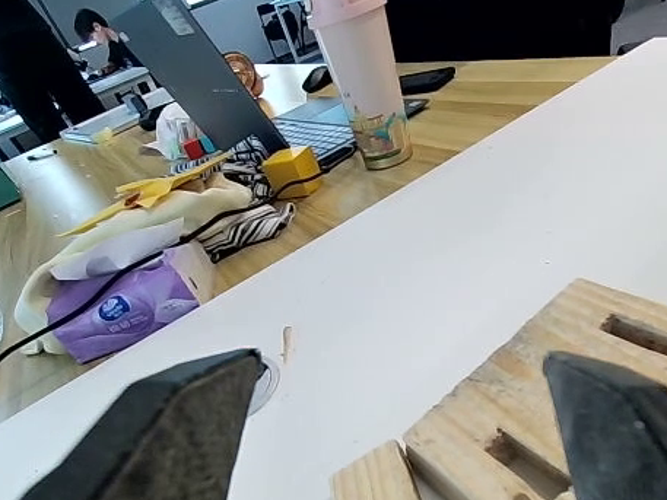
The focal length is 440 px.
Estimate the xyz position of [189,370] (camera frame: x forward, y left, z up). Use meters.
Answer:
(0.077, 0.025, -0.021)

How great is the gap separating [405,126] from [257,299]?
29.5 centimetres

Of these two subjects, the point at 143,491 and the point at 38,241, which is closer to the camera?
the point at 143,491

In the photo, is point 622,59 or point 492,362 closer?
point 492,362

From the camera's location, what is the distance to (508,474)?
149 millimetres

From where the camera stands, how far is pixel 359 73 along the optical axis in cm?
51.7

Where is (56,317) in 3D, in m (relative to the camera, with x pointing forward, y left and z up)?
(0.423, 0.245, -0.062)

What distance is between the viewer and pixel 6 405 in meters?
0.392

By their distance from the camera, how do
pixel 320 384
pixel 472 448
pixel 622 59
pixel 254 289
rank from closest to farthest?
pixel 472 448
pixel 320 384
pixel 254 289
pixel 622 59

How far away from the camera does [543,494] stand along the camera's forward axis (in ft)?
0.470

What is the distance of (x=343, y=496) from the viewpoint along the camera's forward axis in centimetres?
17.6

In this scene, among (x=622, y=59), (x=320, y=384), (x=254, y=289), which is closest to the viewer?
(x=320, y=384)

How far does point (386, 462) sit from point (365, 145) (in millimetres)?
431

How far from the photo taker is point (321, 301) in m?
0.343

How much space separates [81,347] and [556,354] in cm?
43.5

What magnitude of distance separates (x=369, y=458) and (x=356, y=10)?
45.5cm

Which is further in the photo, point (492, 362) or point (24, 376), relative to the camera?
point (24, 376)

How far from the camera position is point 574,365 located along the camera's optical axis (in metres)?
0.077

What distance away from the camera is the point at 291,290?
36.8 cm

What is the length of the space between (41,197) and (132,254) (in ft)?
2.154

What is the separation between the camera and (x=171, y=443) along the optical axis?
0.064 m

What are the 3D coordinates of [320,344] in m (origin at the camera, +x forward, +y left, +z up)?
(0.301, 0.009, -0.065)

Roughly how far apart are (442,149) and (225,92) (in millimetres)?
293
